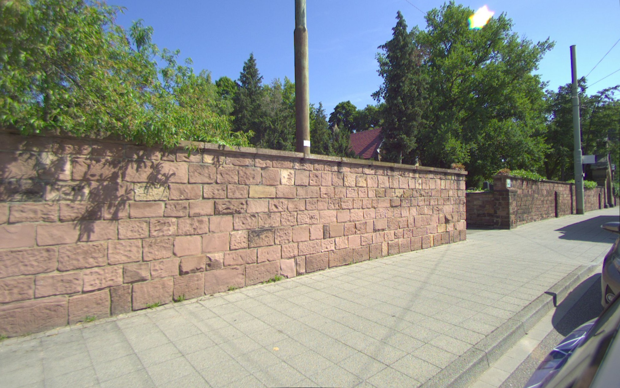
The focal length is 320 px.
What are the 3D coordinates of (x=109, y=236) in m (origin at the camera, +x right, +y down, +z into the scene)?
(-2.14, 0.48, 3.50)

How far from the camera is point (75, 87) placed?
11.6 ft

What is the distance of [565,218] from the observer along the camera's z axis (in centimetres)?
1614

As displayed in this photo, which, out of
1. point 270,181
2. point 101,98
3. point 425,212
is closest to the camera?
point 101,98

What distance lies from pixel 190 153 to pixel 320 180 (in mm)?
2308

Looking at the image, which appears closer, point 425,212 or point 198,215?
point 198,215

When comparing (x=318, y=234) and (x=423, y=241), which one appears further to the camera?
(x=423, y=241)

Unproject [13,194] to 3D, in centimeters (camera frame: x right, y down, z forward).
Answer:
(-275, 3, 301)

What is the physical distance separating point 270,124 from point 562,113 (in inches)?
1147

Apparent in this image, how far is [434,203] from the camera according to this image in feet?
26.7

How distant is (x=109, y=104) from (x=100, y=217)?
3.84ft

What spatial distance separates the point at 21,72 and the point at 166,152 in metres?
1.49

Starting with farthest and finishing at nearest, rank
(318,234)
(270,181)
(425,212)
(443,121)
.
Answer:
1. (443,121)
2. (425,212)
3. (318,234)
4. (270,181)

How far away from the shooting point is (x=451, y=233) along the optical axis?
870 centimetres

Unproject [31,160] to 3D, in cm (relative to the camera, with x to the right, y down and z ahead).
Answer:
(-267, -28, 312)

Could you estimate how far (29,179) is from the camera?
121 inches

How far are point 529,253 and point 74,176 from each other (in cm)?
844

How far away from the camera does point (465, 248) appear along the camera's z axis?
7719 mm

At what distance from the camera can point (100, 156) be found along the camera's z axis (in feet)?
11.4

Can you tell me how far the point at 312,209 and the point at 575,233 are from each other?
35.5 feet

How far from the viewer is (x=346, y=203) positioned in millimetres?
6003

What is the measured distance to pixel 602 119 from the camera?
96.8 feet

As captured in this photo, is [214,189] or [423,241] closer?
[214,189]
